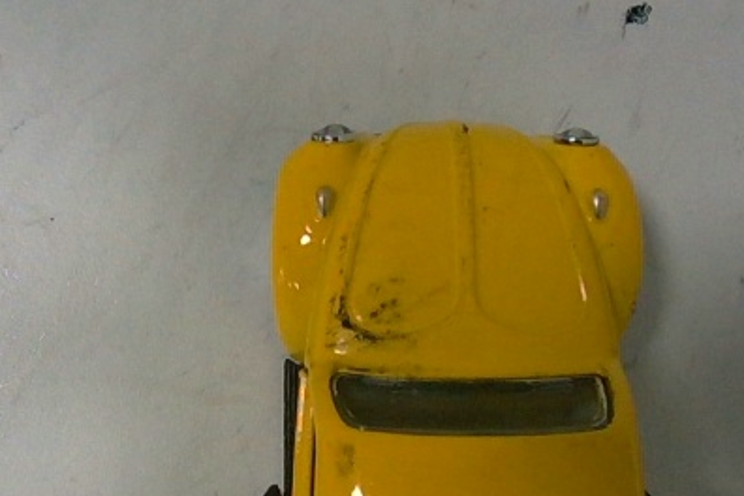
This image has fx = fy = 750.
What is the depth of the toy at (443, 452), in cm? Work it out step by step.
True size ≈ 3.7 cm
Opposite edges: (294, 455), (642, 450)
Apparent size = √((642 - 294)² + (455 - 450)²) = 348 px
Distance from the camera = focal length · true size / apparent size = 750 · 3.7 / 348 = 8.0 cm
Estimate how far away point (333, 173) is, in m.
0.091
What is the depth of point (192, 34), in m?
0.110
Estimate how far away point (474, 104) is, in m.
0.111
